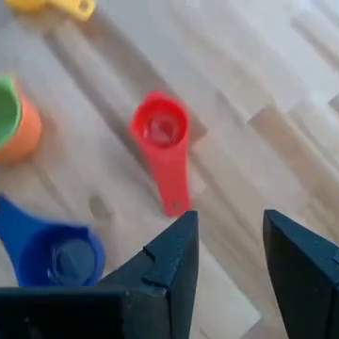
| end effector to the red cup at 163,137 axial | 249 mm |
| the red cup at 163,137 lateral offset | 61 mm to the left |
